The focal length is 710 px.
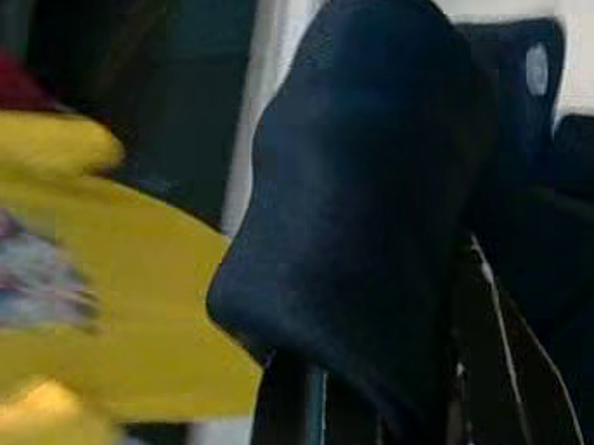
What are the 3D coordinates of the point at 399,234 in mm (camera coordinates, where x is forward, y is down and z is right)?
(78, 1, 11)

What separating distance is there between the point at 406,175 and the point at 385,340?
0.023m

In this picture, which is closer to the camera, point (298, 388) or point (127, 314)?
point (298, 388)

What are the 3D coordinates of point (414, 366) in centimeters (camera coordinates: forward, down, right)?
(7.0, 1.4, 1.2)

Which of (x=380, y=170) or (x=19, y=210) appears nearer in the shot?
(x=380, y=170)

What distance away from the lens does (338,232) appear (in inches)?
3.02

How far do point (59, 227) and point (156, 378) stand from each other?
198 mm

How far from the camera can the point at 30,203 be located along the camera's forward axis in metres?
0.788

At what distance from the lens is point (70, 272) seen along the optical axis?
0.781 m

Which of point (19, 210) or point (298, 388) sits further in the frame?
point (19, 210)

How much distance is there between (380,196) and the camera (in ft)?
0.266

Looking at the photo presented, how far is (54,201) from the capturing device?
810 mm

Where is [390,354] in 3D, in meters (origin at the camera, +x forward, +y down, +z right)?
(0.069, 0.013, 0.009)

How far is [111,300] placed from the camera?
2.621 ft

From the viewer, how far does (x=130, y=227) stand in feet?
2.840

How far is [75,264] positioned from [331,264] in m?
0.760

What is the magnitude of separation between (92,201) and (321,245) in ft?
2.650

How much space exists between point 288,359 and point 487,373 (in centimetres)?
2.0

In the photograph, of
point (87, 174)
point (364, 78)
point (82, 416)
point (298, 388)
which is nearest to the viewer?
point (298, 388)

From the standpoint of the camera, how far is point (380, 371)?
0.068m

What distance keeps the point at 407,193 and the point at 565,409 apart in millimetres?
29

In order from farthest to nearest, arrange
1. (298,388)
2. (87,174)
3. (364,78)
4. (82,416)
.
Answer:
(87,174)
(82,416)
(364,78)
(298,388)

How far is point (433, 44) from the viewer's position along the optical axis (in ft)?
0.329
